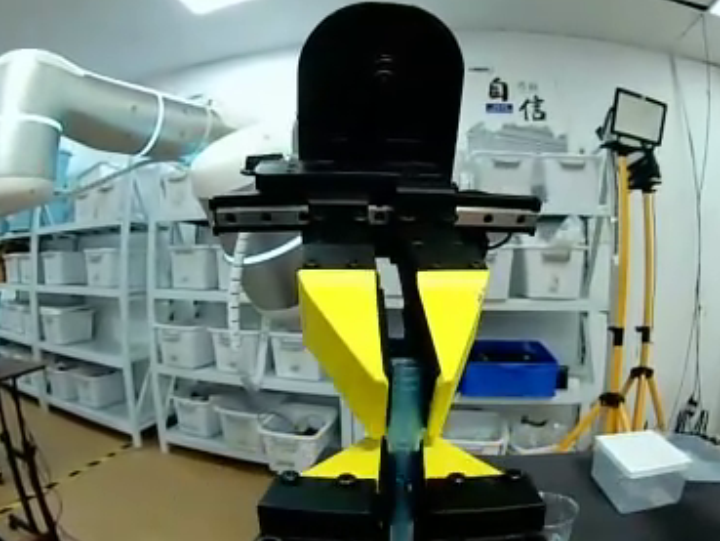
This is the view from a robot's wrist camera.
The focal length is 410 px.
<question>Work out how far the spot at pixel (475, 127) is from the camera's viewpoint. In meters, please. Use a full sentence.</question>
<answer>In camera coordinates, the spot at pixel (475, 127) has a depth of 2.24 m.</answer>
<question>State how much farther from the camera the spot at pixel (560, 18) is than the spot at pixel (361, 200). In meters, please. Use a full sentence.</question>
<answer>The range offset of the spot at pixel (560, 18) beyond the spot at pixel (361, 200) is 1.80 m.</answer>
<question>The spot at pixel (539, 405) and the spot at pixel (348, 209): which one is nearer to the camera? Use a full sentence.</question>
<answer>Between the spot at pixel (539, 405) and the spot at pixel (348, 209), the one more in the foreground is the spot at pixel (348, 209).</answer>
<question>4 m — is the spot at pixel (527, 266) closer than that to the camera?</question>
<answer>yes</answer>
